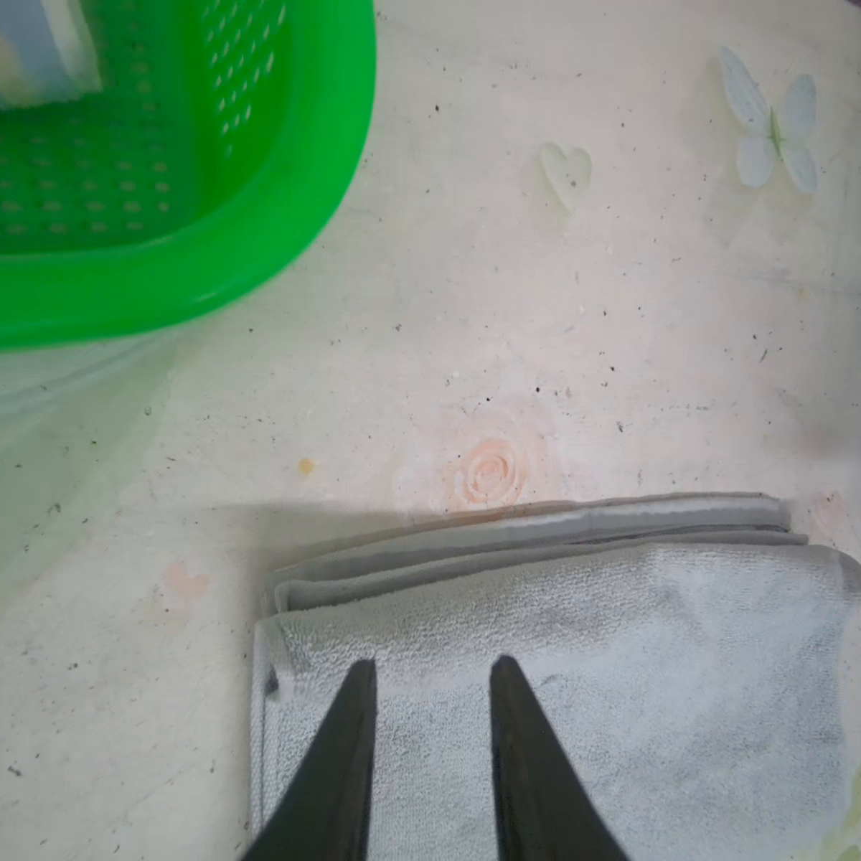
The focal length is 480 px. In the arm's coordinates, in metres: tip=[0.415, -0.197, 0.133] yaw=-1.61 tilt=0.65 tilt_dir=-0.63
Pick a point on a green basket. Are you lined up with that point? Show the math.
Green basket: at (63, 298)
Spot straight below the gripper: (321, 564)
Gap right in the image ~ -0.066 m
Gap up in the image ~ 0.070 m
Image right, in the arm's axes = (cos(yaw), sin(yaw)) = (cos(-1.61), sin(-1.61)) = (-0.039, -0.999)
Image up, in the arm's axes = (-sin(yaw), cos(yaw)) = (0.999, -0.039)
Move = gap right * image right + gap up * image up = -0.066 * (-0.039, -0.999) + 0.070 * (0.999, -0.039) = (0.073, 0.063) m
Target = tip + move = (0.415, -0.197) + (0.073, 0.063) = (0.488, -0.134) m
Distance to move = sqrt(0.073**2 + 0.063**2) = 0.096 m
Lined up (within 0.02 m)? 0.096 >= 0.02, so no
